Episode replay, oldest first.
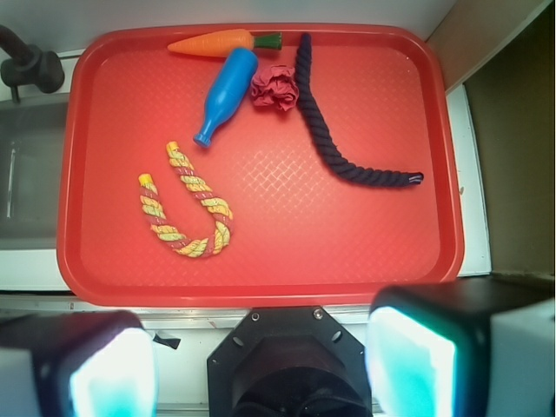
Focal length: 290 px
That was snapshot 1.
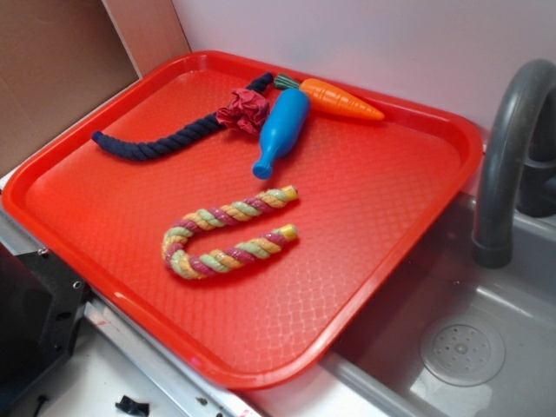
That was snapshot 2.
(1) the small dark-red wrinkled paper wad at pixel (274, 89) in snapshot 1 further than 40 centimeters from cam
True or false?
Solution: false
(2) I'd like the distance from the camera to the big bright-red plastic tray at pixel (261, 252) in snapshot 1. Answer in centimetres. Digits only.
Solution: 28.3
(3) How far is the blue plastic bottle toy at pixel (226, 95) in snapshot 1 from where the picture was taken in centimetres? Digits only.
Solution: 27.7
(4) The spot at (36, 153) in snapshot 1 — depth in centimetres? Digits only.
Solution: 29.5
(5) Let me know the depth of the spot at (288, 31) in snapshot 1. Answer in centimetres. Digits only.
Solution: 30.8
